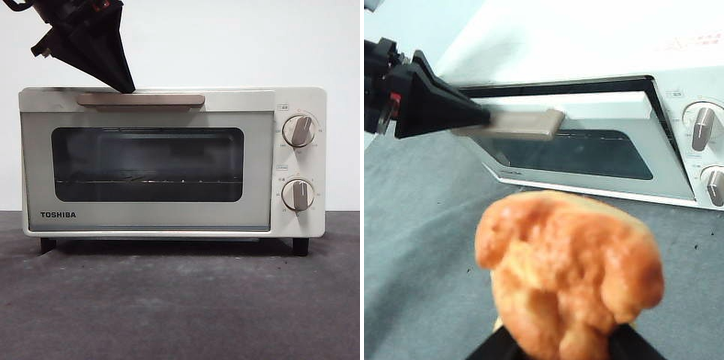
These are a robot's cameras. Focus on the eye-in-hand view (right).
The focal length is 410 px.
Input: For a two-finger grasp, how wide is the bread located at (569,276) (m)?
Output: 0.041 meters
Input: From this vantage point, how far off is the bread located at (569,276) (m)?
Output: 0.089 meters
